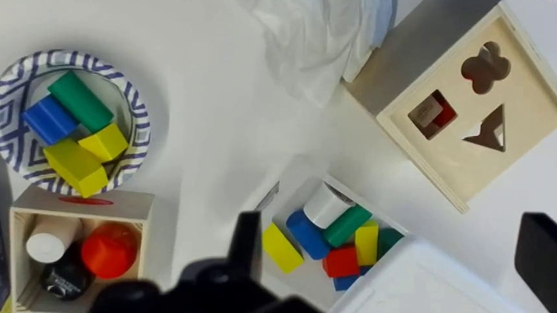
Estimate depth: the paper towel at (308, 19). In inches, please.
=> Around 19.6 in
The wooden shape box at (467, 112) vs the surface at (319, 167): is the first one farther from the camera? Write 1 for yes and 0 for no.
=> 0
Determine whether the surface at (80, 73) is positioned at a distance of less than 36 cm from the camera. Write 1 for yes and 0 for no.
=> 0
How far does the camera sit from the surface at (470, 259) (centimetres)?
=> Around 63.9 cm
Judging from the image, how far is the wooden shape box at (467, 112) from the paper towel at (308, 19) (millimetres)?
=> Around 186 mm
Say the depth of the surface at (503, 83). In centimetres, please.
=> Around 42.6 cm
